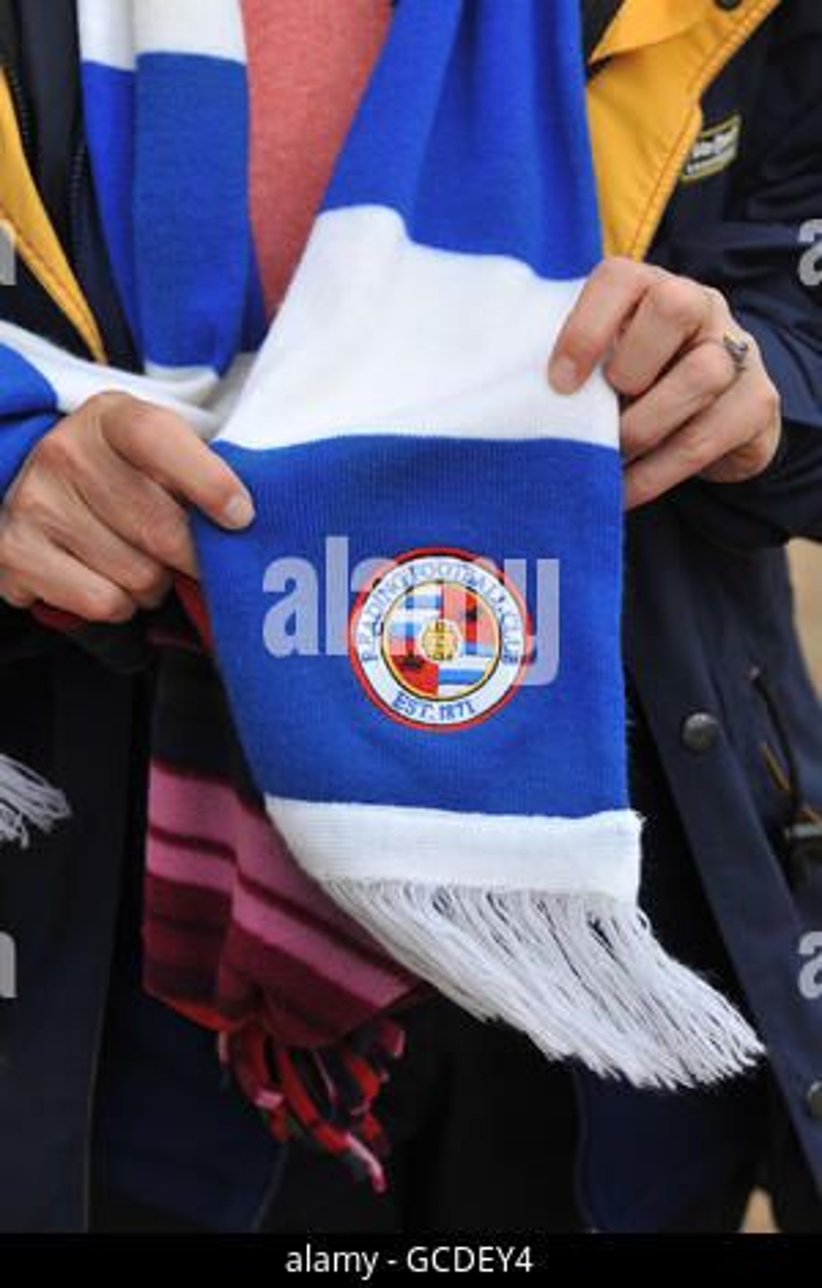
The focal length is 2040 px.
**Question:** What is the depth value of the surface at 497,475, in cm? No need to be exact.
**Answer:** 96 cm from the camera.

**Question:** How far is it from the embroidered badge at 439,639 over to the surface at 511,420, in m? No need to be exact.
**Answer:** Estimated: 0.11 m.

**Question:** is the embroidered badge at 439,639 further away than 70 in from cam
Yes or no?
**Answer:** No.

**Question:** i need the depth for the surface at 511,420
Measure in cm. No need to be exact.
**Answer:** Maybe 96 cm.

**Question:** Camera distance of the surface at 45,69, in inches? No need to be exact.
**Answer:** That's 40 in.

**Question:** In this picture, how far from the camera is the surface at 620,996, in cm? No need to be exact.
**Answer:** 97 cm or so.

